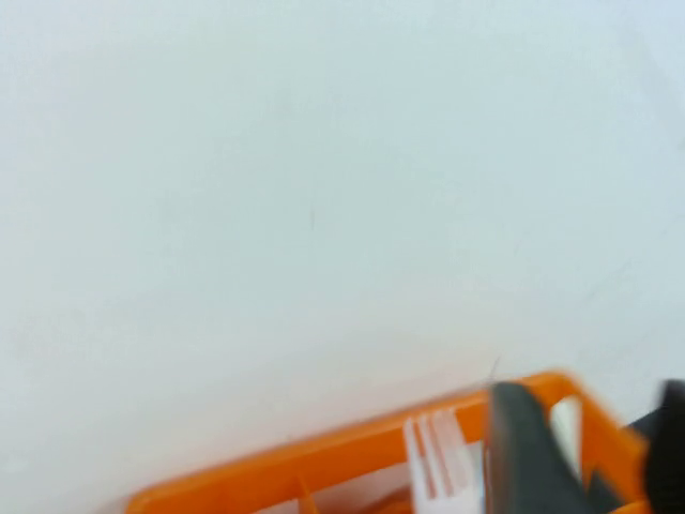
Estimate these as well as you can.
**Determine whether the point at 273,376 is positioned at a distance of less than 16 inches from the camera. Return a boolean.**
True

**Determine whether the point at 325,125 is positioned at a distance of less than 20 inches from the camera. Return a boolean.**
True

**Determine whether the point at 445,313 is positioned at a distance of less than 30 inches from the camera. Return a boolean.**
True

**Determine whether the point at 66,359 is positioned at a distance of less than 17 inches from the camera. Return a boolean.**
True

**Determine whether the point at 465,99 is positioned at a distance of less than 7.4 inches from the camera. Return a boolean.**
False

**Determine whether the point at 322,140 is positioned at a distance of less than 20 inches from the camera. Return a boolean.**
True

**Work out how far the point at 153,144 is from the camera's viewpoint. [inches] Just the number.**
7.6

**how far away is the point at 66,359 from the point at 465,99
[inches] Just the number.**
6.6

